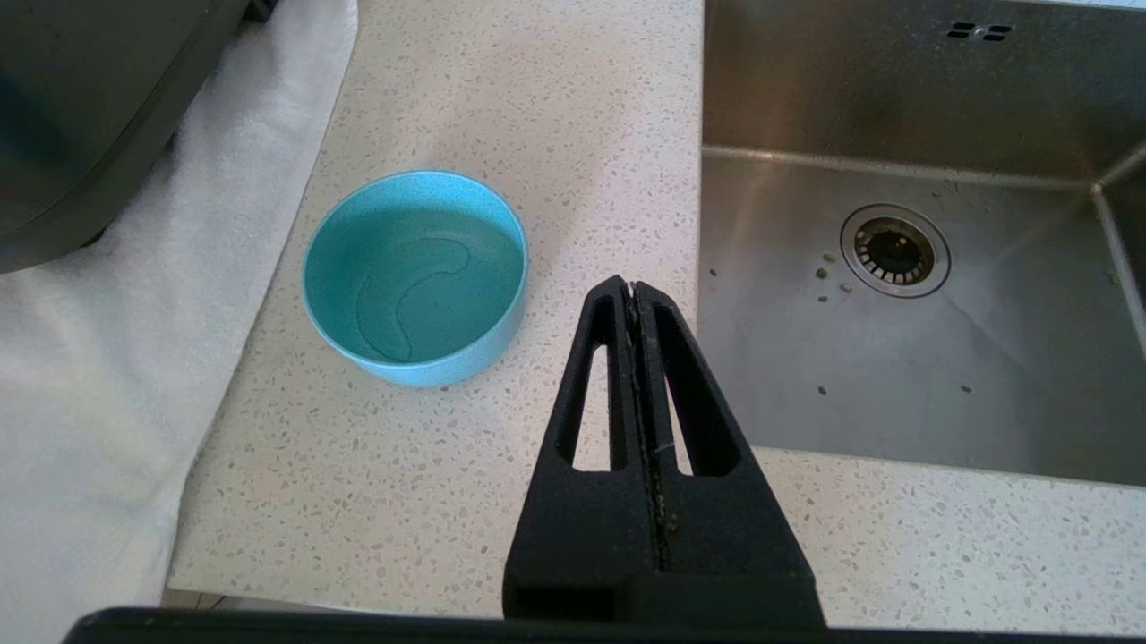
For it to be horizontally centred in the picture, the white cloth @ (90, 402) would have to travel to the right.
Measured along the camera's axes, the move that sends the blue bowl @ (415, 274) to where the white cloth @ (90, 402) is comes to 17 centimetres left, 7 centimetres down and 3 centimetres back.
